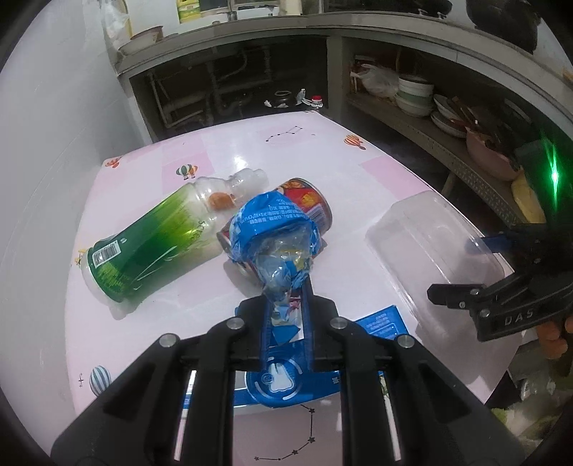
Seen from the camera, the surface at [131, 204] lies at a depth of 30.0 cm.
From the surface at [304, 85] to the surface at [169, 98] it is 93.2 cm.
The estimated depth of the surface at [169, 98] from the camera is 113.5 cm.
The surface at [131, 204] and the surface at [134, 345] sit about 23.7 cm from each other.
Seen from the camera, the surface at [436, 238] lies at a depth of 21.7 cm.
